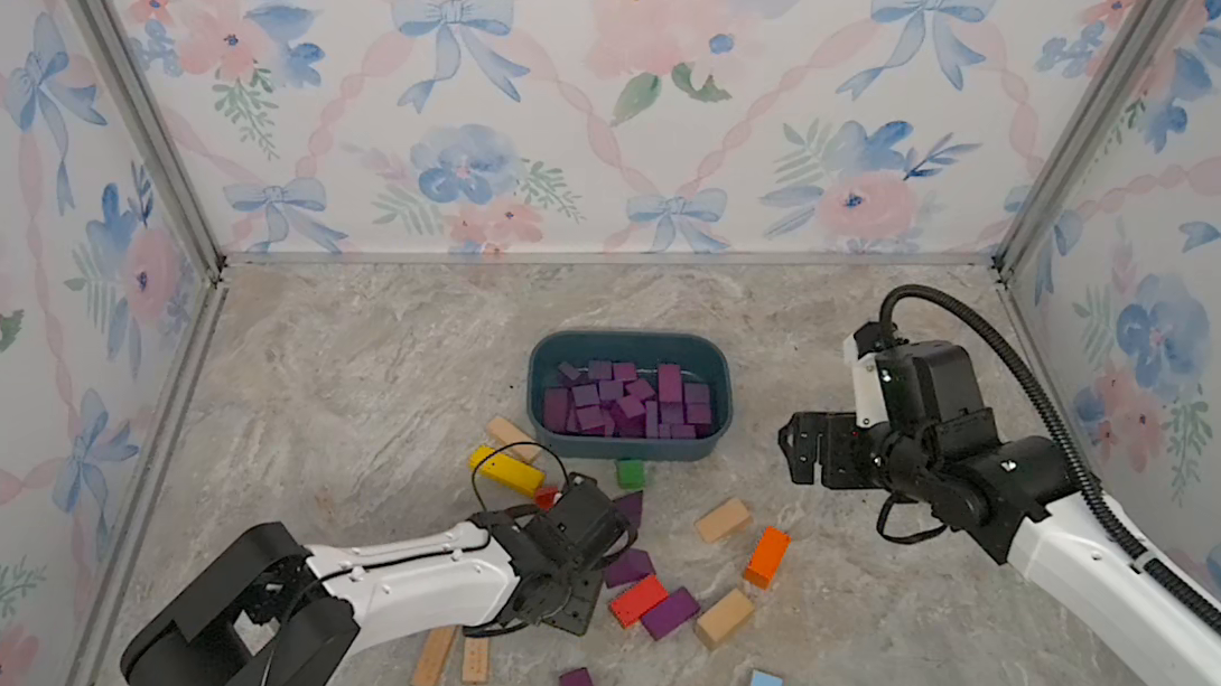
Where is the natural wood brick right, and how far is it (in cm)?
(733, 516), 96.5 cm
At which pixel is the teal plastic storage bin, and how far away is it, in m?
(627, 395), 1.041 m
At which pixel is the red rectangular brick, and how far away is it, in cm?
(627, 607), 90.3 cm
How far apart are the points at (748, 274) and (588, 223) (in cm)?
24.5
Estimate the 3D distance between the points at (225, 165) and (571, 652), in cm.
78.1
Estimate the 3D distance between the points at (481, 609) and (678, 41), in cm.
71.0
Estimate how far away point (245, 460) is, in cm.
102.1
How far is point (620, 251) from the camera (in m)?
1.263
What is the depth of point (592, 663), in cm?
86.6
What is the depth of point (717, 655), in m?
0.875
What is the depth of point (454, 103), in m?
1.067
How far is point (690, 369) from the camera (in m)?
1.079
